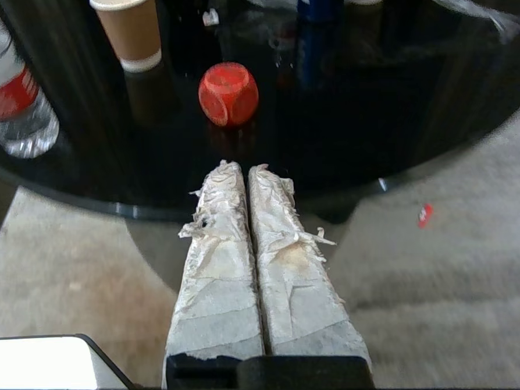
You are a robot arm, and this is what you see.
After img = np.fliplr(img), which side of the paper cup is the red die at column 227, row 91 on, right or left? left
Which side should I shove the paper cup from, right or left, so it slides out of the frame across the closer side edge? right
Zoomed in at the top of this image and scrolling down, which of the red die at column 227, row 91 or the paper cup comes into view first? the paper cup
